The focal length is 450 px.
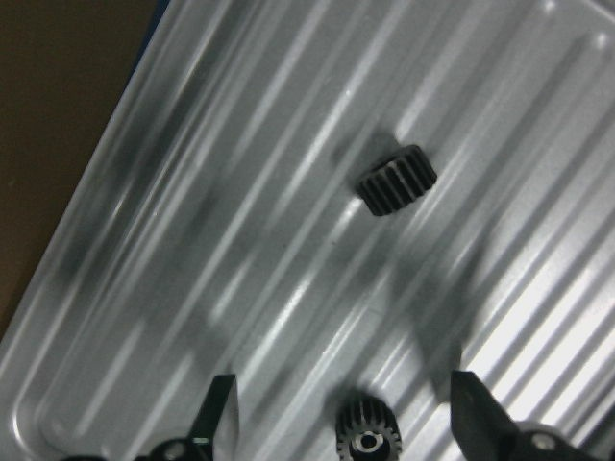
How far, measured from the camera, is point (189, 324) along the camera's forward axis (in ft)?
0.493

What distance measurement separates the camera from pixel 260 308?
148mm

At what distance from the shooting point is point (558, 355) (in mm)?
146

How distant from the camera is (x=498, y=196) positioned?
5.44 inches

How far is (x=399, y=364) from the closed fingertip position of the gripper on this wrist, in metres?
0.025

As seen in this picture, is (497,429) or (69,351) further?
(69,351)

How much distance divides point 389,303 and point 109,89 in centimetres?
11.2

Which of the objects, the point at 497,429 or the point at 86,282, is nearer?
the point at 497,429

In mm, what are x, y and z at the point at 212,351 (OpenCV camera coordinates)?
(-33, 41, 152)

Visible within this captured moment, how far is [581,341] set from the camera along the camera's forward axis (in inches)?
5.70

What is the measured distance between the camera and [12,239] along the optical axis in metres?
0.150

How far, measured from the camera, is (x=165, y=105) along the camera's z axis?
13.7cm

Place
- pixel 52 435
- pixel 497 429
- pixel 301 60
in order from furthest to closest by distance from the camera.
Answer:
pixel 52 435, pixel 301 60, pixel 497 429

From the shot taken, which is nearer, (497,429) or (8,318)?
(497,429)

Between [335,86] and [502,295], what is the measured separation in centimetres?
8.4

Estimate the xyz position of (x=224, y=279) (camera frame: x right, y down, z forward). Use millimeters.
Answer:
(-28, 16, 147)

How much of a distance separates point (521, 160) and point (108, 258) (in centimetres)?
13.5

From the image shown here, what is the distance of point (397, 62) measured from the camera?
13.3 centimetres

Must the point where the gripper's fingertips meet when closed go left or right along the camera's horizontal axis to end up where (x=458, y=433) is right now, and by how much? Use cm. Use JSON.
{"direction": "right", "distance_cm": 3.6}

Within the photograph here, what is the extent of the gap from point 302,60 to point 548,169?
0.268 feet

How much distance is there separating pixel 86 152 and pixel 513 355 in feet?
0.504

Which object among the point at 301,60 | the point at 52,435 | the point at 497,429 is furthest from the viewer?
the point at 52,435

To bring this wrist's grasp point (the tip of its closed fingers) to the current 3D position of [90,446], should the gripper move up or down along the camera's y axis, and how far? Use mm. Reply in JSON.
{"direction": "down", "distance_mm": 20}

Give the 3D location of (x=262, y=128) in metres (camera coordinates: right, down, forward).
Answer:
(-0.014, -0.032, 0.138)

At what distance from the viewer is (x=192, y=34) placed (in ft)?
0.431

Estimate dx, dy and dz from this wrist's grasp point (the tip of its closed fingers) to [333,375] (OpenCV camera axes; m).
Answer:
(-0.004, -0.009, -0.009)

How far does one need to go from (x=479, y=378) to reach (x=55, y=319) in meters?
0.144
